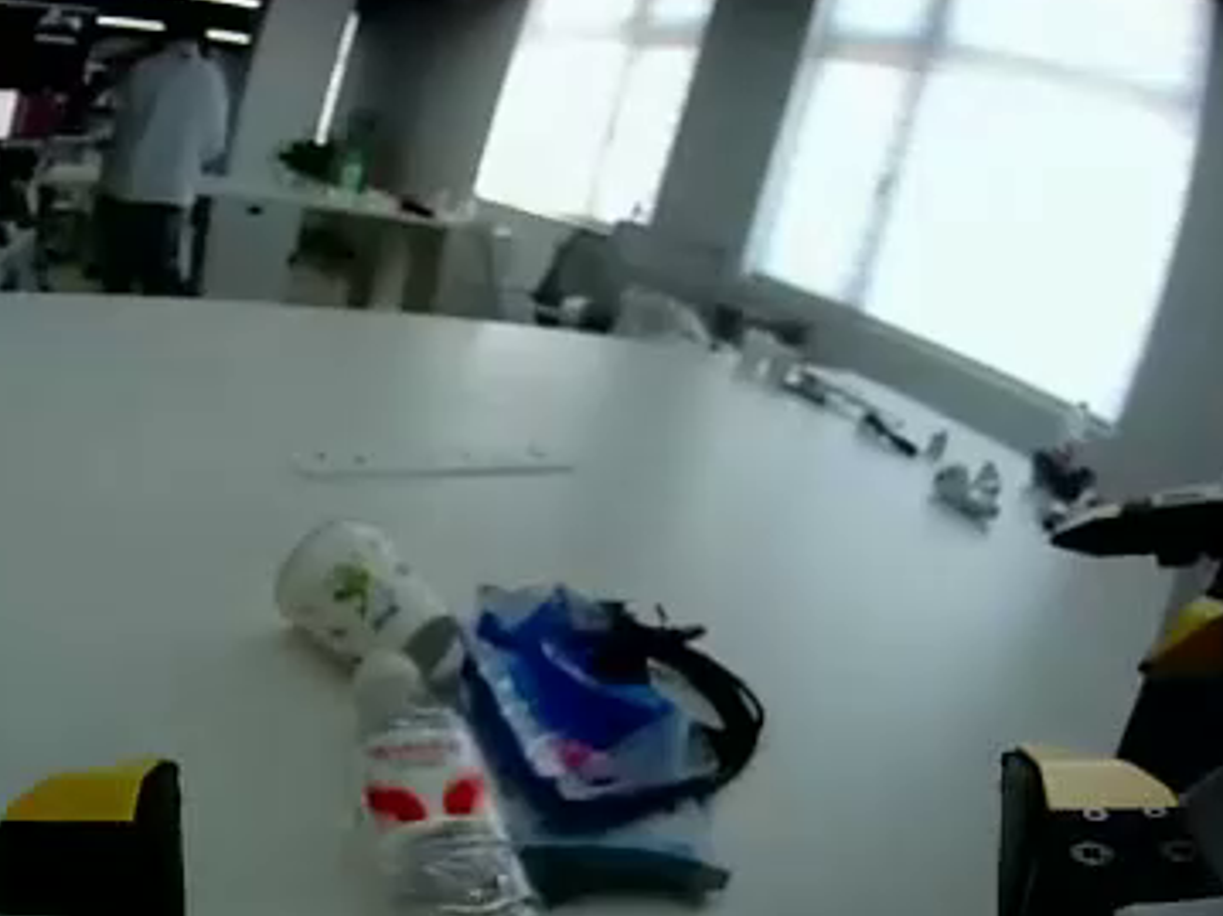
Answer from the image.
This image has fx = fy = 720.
After mirroring the image top-to-bottom, which would appear higher, the bottle at (x=465, y=900) or the white paper cup at (x=349, y=590)? Answer: the bottle
Suppose a depth sensor read the white paper cup at (x=349, y=590) as exactly as far away as the bottle at (x=465, y=900), and the reading for the bottle at (x=465, y=900) was accurate. Was the reading for the white paper cup at (x=349, y=590) too low or too high? Answer: too low
Which way should the white paper cup at (x=349, y=590) slide to get farther from the centre of the photo, right or left? Answer: left
